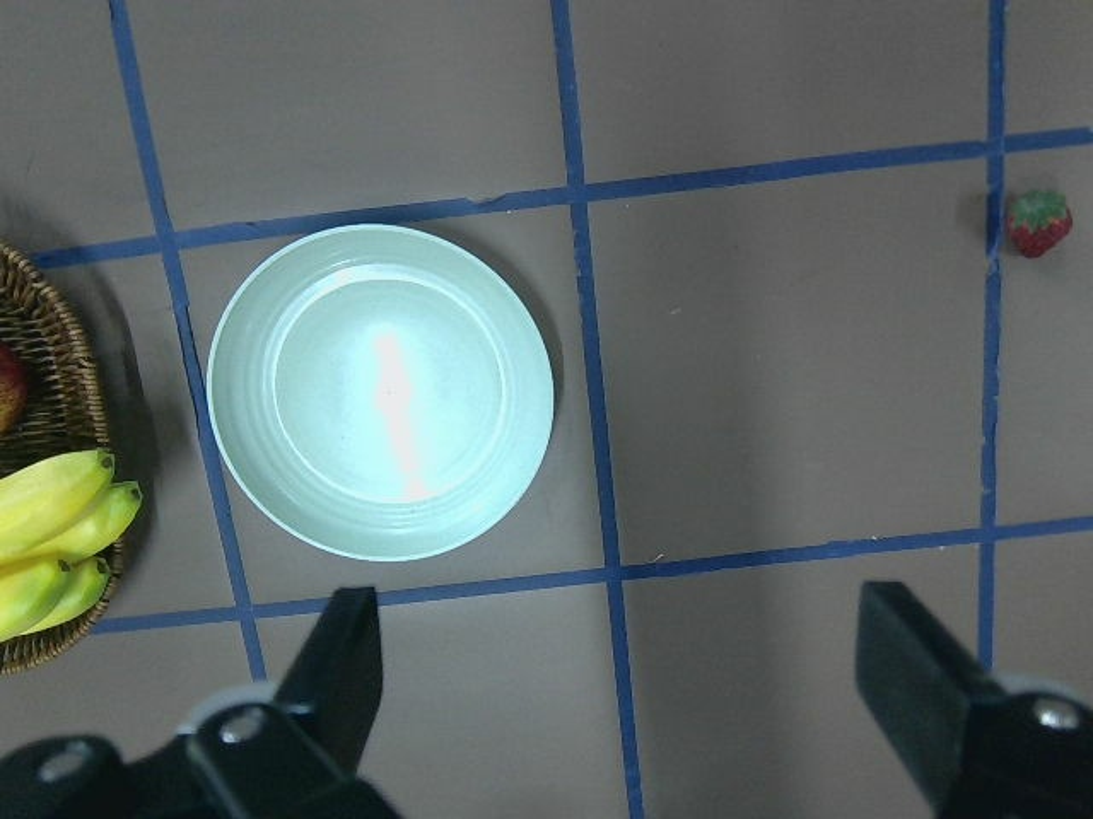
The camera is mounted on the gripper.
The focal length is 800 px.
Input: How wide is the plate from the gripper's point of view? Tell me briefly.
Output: The plate is approximately 0.198 m in width.
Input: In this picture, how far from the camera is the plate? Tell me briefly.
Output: Relative to the camera, the plate sits at a depth of 0.475 m.
